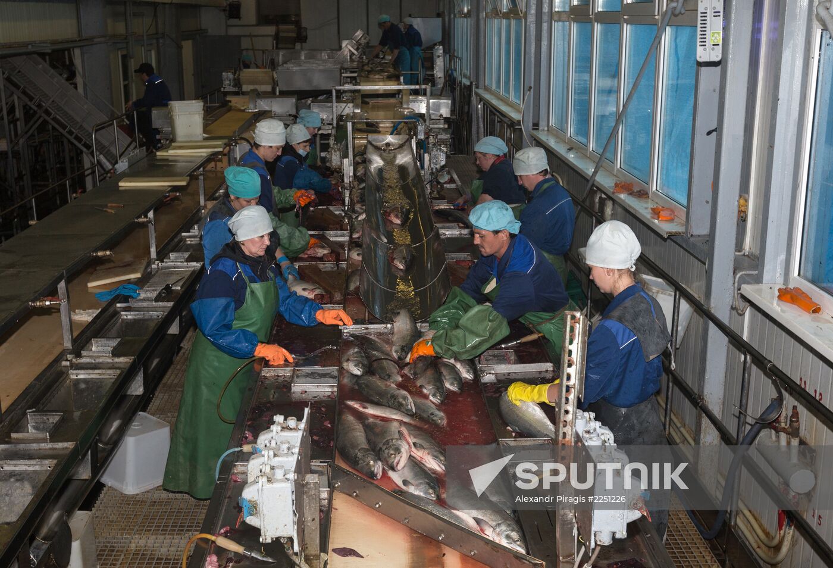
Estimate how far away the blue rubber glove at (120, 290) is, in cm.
505.1
